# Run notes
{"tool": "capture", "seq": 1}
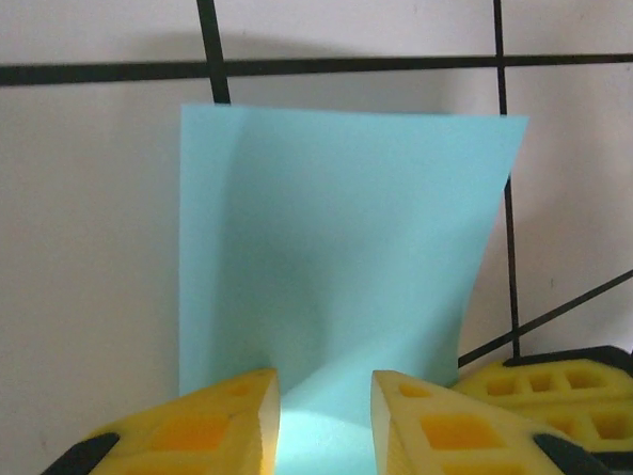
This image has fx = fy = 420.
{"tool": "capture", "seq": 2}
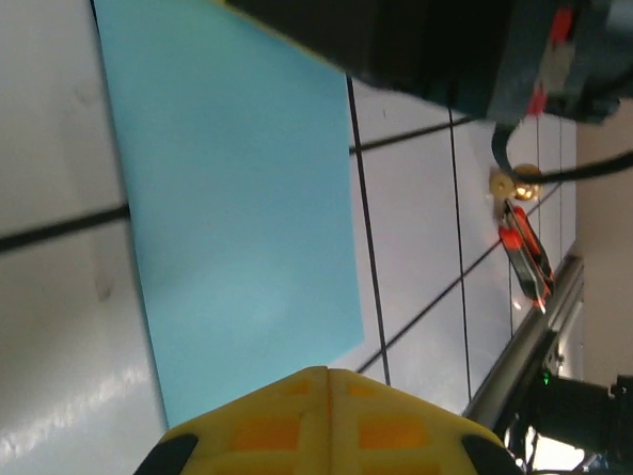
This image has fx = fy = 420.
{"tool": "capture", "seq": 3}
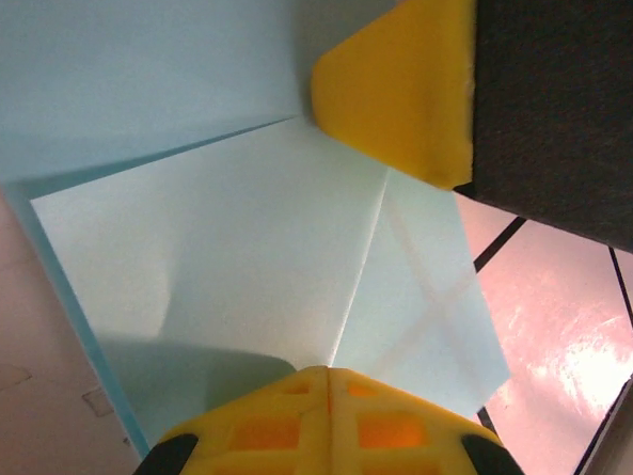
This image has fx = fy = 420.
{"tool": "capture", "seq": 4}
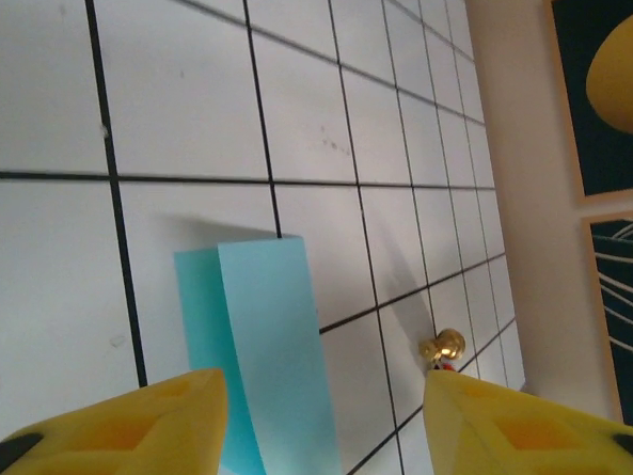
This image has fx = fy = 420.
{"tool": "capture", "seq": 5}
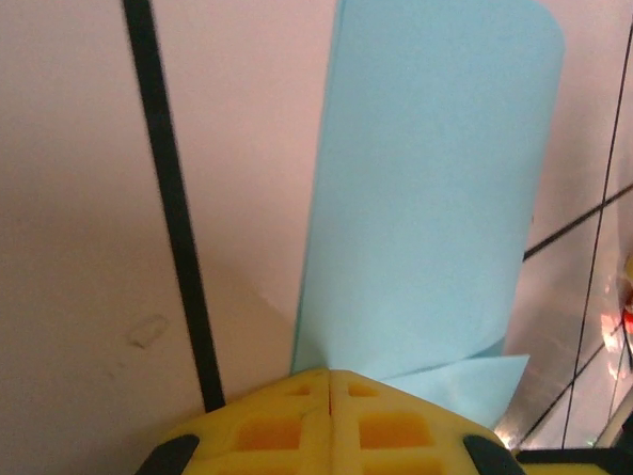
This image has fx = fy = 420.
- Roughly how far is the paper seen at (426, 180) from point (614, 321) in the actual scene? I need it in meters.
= 0.239
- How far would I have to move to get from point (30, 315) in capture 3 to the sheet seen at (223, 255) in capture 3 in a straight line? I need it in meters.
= 0.033
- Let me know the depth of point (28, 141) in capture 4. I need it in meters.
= 0.161
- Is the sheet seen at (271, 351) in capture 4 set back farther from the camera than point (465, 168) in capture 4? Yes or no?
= No
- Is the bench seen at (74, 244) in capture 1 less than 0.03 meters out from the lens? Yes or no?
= No
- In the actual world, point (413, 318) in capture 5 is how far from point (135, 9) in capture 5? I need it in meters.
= 0.092
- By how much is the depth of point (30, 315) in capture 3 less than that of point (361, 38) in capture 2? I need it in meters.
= 0.025
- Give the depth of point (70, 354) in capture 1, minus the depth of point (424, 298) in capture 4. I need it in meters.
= -0.323
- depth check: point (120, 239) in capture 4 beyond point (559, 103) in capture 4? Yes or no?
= No
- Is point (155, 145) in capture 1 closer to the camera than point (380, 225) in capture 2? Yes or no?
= Yes
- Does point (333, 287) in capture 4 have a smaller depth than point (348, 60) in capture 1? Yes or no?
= No
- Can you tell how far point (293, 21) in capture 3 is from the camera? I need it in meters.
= 0.093
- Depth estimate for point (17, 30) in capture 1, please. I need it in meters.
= 0.077
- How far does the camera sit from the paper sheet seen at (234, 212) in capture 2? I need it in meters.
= 0.137
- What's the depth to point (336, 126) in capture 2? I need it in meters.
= 0.174
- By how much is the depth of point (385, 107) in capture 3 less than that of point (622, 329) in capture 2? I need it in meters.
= 0.573
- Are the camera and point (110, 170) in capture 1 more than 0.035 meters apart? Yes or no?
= Yes
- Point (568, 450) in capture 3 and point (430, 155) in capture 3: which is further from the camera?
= point (568, 450) in capture 3
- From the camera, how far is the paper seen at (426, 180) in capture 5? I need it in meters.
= 0.103
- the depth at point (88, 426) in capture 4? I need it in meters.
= 0.067
